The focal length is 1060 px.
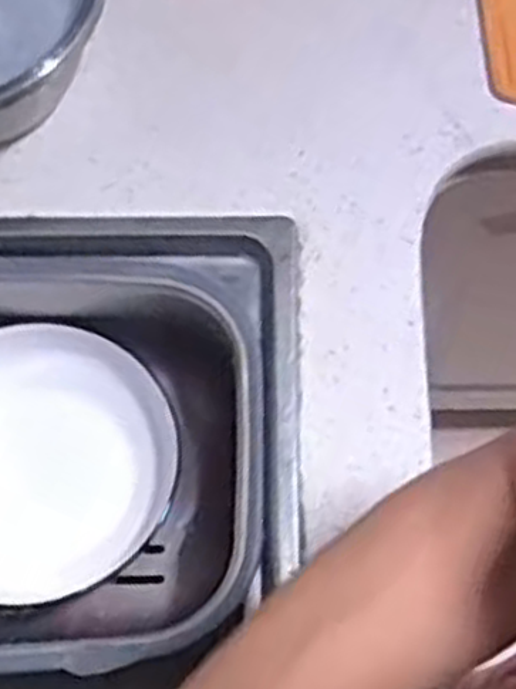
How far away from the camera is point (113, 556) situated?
2.205 ft

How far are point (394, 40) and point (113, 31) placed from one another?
0.190 meters

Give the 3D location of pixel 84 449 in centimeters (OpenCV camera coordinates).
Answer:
(-11.3, 6.9, 70.2)

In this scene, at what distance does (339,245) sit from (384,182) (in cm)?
5.6

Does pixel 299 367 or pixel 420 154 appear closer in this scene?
pixel 299 367

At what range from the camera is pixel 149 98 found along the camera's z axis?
71.7 centimetres

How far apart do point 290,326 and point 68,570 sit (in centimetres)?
20.4

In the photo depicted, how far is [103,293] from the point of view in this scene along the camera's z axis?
67.7 cm

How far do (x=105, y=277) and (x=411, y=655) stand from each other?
37.5cm

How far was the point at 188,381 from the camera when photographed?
707 mm

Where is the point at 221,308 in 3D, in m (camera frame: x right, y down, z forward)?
(-0.022, -0.022, 0.667)

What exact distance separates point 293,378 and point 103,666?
19.7cm

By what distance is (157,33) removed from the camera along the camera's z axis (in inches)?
29.31

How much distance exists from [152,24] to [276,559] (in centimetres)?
38.2

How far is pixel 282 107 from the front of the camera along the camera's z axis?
27.95 inches

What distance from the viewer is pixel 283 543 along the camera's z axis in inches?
23.82

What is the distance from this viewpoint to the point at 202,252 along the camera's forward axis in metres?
0.674

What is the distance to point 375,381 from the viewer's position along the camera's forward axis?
63.5 cm

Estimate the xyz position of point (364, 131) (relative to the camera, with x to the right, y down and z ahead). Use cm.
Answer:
(7.2, -14.1, 70.9)
